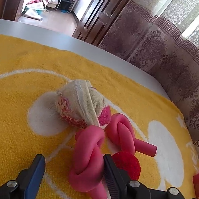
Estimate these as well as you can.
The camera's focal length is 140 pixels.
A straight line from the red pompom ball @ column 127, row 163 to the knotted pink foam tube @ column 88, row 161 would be 4.8 centimeters long.
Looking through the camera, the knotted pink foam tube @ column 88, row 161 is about 10.2 centimeters away.
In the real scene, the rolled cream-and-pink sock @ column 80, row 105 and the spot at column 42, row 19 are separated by 313.3 centimeters, point to point.
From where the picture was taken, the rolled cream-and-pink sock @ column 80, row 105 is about 13.5 centimeters away.
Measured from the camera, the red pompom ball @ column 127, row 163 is 12.8 centimeters away.
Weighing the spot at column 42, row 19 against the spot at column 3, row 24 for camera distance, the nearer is the spot at column 3, row 24.
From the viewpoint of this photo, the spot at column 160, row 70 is 59.6 centimeters away.
